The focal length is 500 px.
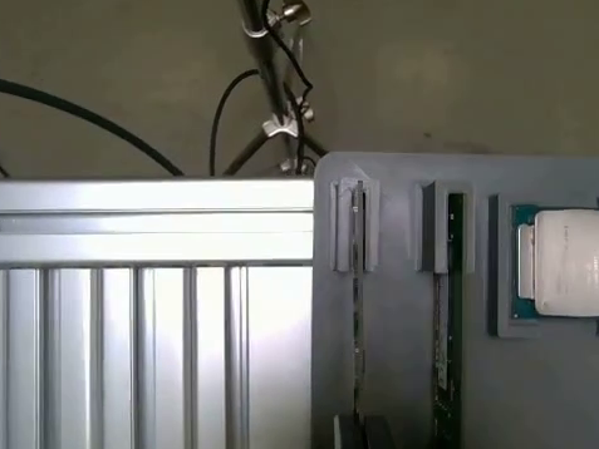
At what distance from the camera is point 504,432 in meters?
0.20

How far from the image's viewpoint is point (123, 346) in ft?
0.70

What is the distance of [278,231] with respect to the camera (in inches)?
8.47

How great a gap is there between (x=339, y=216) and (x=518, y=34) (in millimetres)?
1094

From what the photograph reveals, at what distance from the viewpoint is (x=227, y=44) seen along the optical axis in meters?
1.09

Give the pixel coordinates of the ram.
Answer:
(357, 316)

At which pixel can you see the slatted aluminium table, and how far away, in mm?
(109, 354), 212 mm

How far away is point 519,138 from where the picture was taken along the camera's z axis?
3.501 feet

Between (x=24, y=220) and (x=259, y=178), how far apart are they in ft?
0.34

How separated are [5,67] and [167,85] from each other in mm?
353

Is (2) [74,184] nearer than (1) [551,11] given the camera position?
Yes

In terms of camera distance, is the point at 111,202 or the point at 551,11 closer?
the point at 111,202

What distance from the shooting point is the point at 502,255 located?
7.67 inches

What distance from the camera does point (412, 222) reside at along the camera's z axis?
0.20m

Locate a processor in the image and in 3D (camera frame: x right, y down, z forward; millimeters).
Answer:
(578, 262), at (111, 15, 190)

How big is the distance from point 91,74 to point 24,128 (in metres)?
0.19

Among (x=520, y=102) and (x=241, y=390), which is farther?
(x=520, y=102)

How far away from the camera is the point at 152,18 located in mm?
1102

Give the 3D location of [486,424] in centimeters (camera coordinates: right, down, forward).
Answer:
(7.8, 8.4, 19.9)

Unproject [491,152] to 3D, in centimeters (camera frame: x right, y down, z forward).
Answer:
(41.8, -15.7, 106.2)
